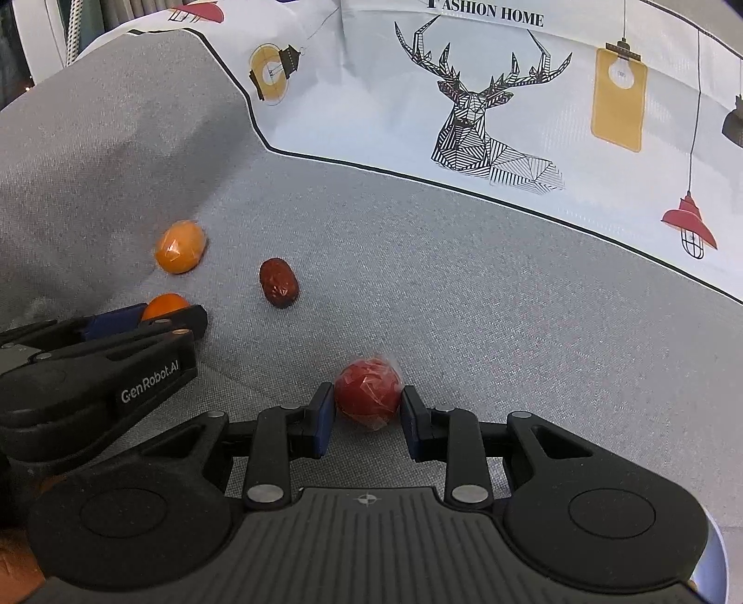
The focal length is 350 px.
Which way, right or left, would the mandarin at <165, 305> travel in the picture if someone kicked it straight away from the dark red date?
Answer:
Left.
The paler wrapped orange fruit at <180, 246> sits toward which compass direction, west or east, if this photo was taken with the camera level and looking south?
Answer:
East.
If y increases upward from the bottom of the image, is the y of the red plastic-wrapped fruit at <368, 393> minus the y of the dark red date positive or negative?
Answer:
Negative.
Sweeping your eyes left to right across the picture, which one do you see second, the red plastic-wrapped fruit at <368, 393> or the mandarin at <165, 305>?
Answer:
The red plastic-wrapped fruit.
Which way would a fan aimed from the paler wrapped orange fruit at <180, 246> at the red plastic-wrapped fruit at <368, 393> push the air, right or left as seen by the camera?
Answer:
Right.
